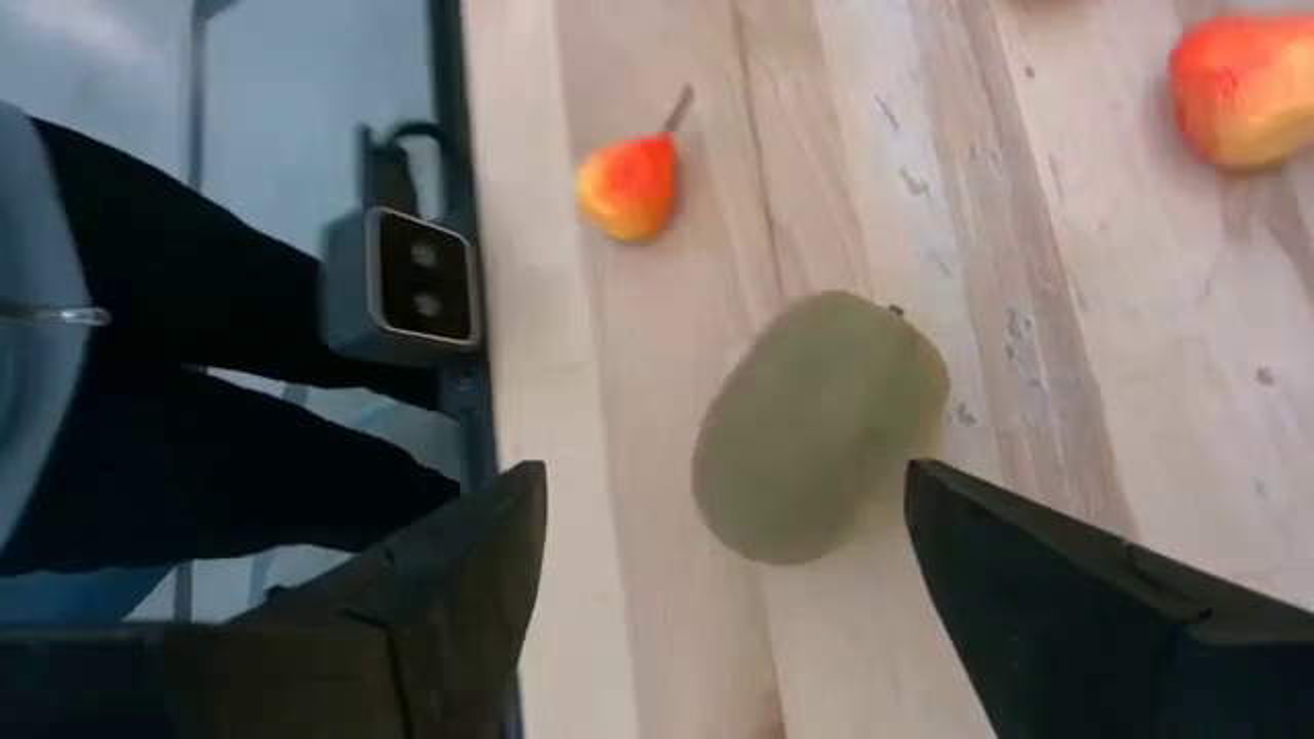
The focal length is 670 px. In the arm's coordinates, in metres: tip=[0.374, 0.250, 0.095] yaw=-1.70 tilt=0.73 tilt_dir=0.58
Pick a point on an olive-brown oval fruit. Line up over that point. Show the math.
Olive-brown oval fruit: at (816, 428)
Going straight down, the gripper lands at: (809, 487)
Gap right in the image ≈ 0.002 m
Gap up in the image ≈ 0.012 m
Image right, in the arm's axes = (cos(yaw), sin(yaw)) = (cos(-1.70), sin(-1.70)) = (-0.129, -0.992)
Image up, in the arm's axes = (-sin(yaw), cos(yaw)) = (0.992, -0.129)
Move = gap right · image right + gap up · image up = 0.002 · (-0.129, -0.992) + 0.012 · (0.992, -0.129) = (0.012, -0.004) m
Target = tip + move = (0.374, 0.250) + (0.012, -0.004) = (0.386, 0.246) m
Length of the move = √(0.012² + (-0.004)²) = 0.013 m
Lined up before moving (within 0.02 m)? 0.013 < 0.02, so yes
